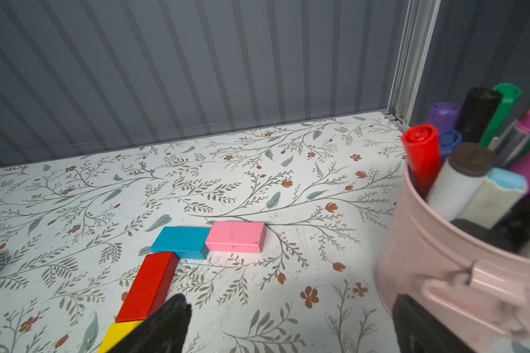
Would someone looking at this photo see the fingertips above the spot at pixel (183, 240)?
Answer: No.
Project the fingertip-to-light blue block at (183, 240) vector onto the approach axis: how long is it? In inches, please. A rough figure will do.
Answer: That'd be 5 in.
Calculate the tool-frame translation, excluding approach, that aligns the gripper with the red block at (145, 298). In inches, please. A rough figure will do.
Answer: The sideways and vertical offset from the gripper's axis to the red block at (145, 298) is 5 in to the left and 3 in down.
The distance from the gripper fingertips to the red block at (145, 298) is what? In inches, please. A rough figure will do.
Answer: The fingertips are 7 in from the red block at (145, 298).
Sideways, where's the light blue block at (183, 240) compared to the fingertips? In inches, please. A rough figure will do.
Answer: 5 in to the left to line up with the light blue block at (183, 240).
